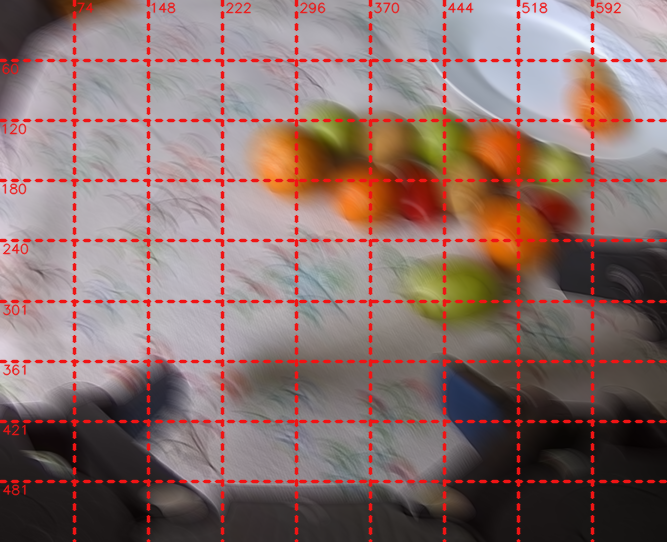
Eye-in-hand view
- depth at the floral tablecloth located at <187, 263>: 205 millimeters
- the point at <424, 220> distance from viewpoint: 207 millimeters
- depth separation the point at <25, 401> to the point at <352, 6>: 160 millimeters
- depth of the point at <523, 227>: 189 millimeters
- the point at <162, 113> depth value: 258 millimeters
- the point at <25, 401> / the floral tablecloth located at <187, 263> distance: 100 millimeters
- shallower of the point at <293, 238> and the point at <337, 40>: The point at <293, 238>
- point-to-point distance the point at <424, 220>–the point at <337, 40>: 165 millimeters
